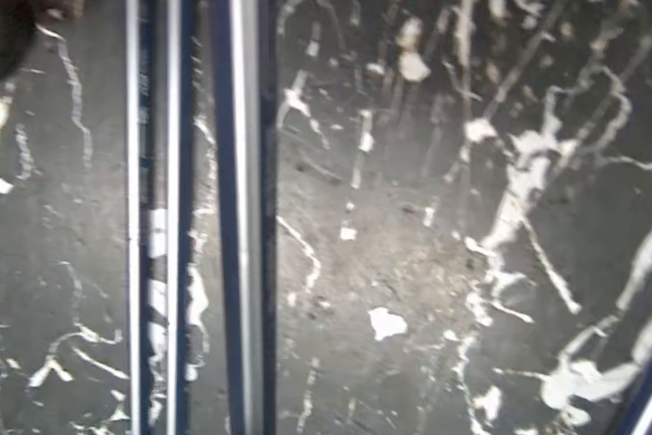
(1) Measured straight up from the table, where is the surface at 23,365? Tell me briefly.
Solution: It's 0.0 inches up.
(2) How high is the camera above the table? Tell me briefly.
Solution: The camera is at 5.8 inches.
